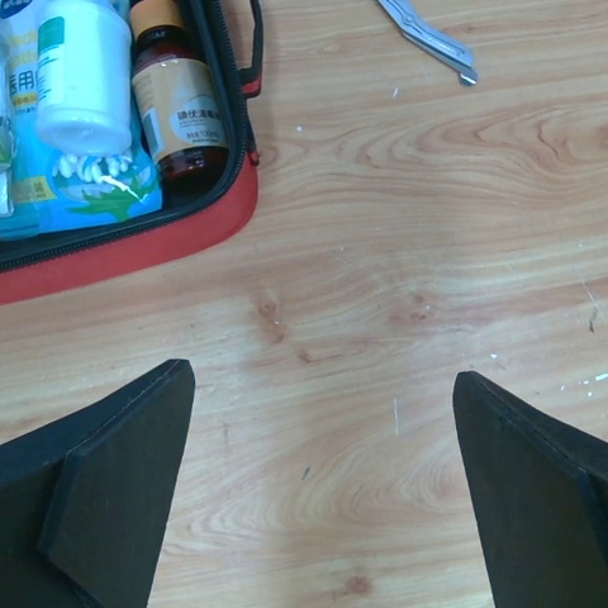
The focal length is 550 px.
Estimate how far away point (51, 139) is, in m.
0.275
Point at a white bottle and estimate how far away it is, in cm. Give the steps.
Position in the image: (84, 34)
Edges: (37, 77), (129, 77)
Apparent size = 129 − 37 = 92 px
Real size ≈ 4.3 cm
Distance = focal length × real size ÷ apparent size = 550 × 4.3 ÷ 92 = 25.7 cm
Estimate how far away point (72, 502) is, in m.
0.081
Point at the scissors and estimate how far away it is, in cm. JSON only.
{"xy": [438, 44], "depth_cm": 33.7}
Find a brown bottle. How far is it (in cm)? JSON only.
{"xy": [170, 82], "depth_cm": 27.9}
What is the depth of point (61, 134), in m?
0.271
